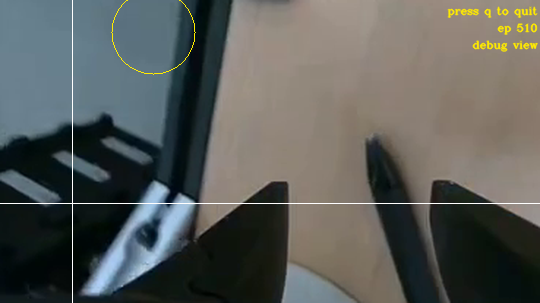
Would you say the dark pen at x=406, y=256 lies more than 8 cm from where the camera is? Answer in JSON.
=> {"answer": true}
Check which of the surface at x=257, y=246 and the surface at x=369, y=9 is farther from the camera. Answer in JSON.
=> {"answer": "surface at x=369, y=9"}
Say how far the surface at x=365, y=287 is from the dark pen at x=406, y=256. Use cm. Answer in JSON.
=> {"answer_cm": 2.3}
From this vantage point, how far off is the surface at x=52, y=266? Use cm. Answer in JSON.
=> {"answer_cm": 28.1}
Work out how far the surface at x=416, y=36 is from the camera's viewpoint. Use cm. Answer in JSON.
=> {"answer_cm": 11.9}
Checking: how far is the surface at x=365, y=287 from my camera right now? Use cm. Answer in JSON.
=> {"answer_cm": 14.9}
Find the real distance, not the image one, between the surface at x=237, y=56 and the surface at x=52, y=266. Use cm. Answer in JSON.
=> {"answer_cm": 19.8}
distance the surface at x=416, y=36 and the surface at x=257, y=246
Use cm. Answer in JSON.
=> {"answer_cm": 7.5}
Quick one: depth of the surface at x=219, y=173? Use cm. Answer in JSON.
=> {"answer_cm": 16.5}
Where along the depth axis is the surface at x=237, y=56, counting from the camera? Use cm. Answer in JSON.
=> {"answer_cm": 14.8}
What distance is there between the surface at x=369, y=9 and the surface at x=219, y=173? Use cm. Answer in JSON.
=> {"answer_cm": 7.5}
